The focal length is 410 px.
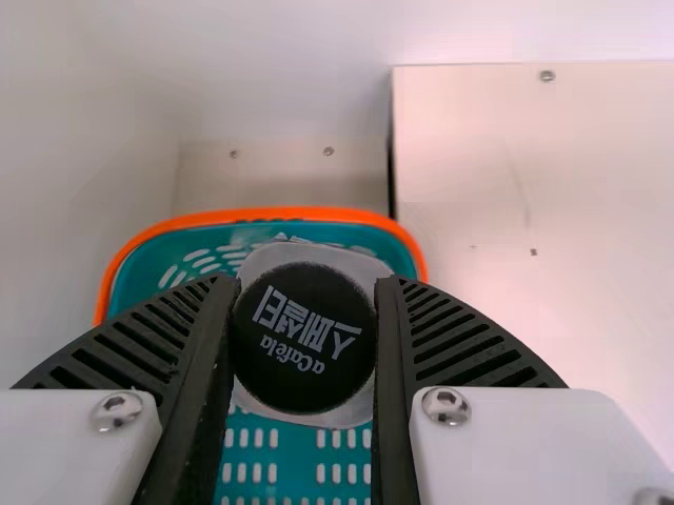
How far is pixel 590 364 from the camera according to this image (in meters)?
0.359

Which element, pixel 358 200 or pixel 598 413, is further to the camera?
pixel 358 200

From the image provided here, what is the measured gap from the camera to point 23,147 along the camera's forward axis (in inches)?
14.85

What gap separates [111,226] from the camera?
48.6 centimetres

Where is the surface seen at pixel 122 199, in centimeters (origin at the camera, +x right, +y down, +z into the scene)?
(-26.6, -5.8, 50.7)

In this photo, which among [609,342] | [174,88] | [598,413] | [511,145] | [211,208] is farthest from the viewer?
[211,208]

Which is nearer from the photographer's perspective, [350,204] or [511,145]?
[511,145]

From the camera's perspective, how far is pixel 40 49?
383mm

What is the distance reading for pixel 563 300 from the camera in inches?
14.85

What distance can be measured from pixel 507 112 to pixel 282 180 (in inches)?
12.01

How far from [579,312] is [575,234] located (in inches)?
3.02

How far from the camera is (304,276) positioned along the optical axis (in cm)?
10.9

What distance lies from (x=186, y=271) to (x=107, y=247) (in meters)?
0.134

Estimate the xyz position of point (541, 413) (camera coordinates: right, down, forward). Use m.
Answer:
(0.033, 0.027, 0.066)

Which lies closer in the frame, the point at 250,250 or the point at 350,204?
the point at 250,250

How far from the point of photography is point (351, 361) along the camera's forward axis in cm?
10.5

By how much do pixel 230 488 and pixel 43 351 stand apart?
25.2 cm

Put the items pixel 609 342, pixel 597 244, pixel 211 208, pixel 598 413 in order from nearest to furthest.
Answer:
pixel 598 413 → pixel 609 342 → pixel 597 244 → pixel 211 208

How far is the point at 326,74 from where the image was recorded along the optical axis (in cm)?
47.8

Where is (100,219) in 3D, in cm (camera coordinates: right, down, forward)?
(-27.3, -3.1, 47.1)

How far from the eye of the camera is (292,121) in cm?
56.5

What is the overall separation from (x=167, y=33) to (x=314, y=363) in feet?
1.444

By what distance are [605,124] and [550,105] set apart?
0.192ft
